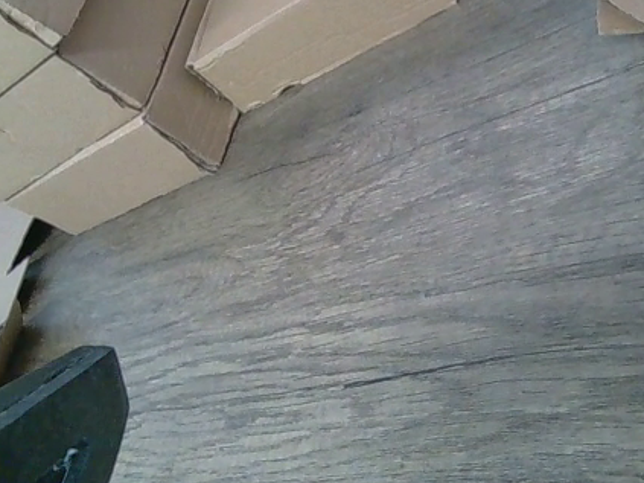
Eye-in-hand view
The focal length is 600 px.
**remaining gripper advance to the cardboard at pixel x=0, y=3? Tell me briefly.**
That'd be 24.3 cm.

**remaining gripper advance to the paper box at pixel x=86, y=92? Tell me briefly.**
That'd be 27.2 cm.

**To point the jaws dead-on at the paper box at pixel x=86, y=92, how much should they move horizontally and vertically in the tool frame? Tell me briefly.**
Shift 18.8 cm left and 3.9 cm down.

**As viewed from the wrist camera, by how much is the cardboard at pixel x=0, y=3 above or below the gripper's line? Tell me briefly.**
Estimate: 1.9 cm up.

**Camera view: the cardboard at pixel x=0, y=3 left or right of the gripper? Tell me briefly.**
Left, that's it.

